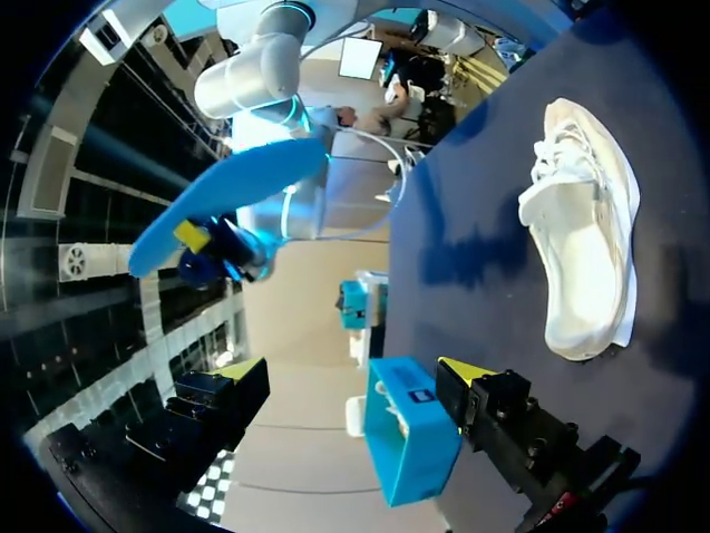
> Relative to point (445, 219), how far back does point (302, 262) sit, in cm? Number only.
178
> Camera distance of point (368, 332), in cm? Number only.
177
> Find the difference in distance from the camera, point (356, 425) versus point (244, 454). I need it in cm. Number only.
51
